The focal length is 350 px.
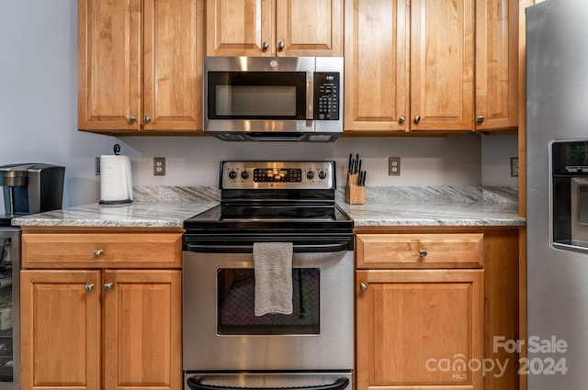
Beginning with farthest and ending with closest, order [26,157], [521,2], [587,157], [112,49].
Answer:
[26,157] → [112,49] → [521,2] → [587,157]

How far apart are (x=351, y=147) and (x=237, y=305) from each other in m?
1.18

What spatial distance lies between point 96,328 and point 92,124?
101cm

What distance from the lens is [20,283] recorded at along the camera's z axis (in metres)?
1.47

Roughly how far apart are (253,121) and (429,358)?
1.34m

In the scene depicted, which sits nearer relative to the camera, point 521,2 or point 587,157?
point 587,157

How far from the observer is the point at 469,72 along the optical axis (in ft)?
5.85

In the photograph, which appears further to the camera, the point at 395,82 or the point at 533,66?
the point at 395,82

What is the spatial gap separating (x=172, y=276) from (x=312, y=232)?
2.03 ft

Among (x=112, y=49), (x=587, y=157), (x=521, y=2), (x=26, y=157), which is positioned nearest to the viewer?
(x=587, y=157)

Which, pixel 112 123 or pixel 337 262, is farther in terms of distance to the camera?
pixel 112 123

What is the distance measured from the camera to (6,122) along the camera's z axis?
2.12 m

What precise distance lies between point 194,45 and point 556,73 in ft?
5.22

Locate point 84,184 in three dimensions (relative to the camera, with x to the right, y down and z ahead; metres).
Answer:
(-1.29, -0.06, 2.17)

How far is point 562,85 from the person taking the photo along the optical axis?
128 centimetres

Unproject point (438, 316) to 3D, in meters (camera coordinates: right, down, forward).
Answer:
(0.61, 0.51, 1.48)

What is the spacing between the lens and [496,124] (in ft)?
5.53

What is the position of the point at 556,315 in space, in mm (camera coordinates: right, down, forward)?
(996, 457, 1331)

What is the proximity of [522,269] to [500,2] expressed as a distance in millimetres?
1221

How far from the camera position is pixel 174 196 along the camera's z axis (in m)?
2.14

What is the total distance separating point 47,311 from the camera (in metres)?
1.47

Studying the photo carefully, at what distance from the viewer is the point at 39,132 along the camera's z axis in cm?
213

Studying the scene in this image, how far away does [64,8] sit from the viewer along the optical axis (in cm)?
210
